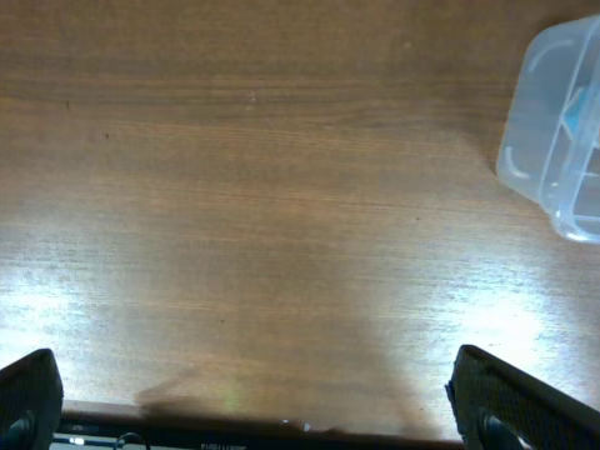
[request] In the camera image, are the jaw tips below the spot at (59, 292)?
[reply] Yes
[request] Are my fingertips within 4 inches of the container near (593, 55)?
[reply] No
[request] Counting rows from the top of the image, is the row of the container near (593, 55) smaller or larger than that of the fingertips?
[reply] Smaller
